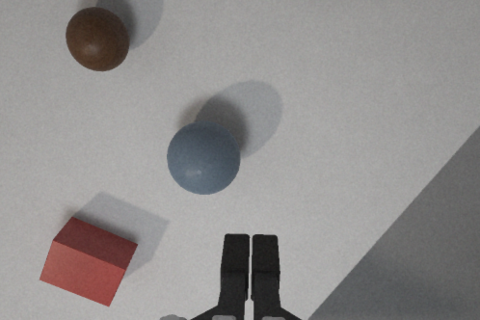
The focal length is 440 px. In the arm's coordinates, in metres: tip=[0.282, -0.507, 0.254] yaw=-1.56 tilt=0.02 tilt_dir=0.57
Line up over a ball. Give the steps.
Ball: pixel (203, 157)
Spot straight below the gripper: (257, 112)
Offset right in the image ≈ -0.037 m
Offset up in the image ≈ -0.019 m
Image right, in the arm's axes = (cos(yaw), sin(yaw)) = (cos(-1.56), sin(-1.56)) = (0.011, -1.000)
Image up, in the arm's axes = (-sin(yaw), cos(yaw)) = (1.000, 0.011)
Move = offset right · image right + offset up · image up = -0.037 · (0.011, -1.000) + (-0.019) · (1.000, 0.011) = (-0.019, 0.037) m
Goal = tip + move = (0.282, -0.507) + (-0.019, 0.037) = (0.263, -0.470) m
Distance to move = √((-0.019)² + 0.037²) = 0.042 m
Lined up before the move (within 0.02 m)? 0.042 ≥ 0.02, so no
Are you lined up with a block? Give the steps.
Block: pixel (88, 261)
Spot straight below the gripper: (257, 112)
Offset right in the image ≈ -0.138 m
Offset up in the image ≈ -0.120 m
Image right, in the arm's axes = (cos(yaw), sin(yaw)) = (cos(-1.56), sin(-1.56)) = (0.011, -1.000)
Image up, in the arm's axes = (-sin(yaw), cos(yaw)) = (1.000, 0.011)
Move = offset right · image right + offset up · image up = -0.138 · (0.011, -1.000) + (-0.120) · (1.000, 0.011) = (-0.122, 0.137) m
Goal = tip + move = (0.282, -0.507) + (-0.122, 0.137) = (0.160, -0.370) m
Distance to move = √((-0.122)² + 0.137²) = 0.183 m
Lined up (within 0.02 m)? 0.183 ≥ 0.02, so no
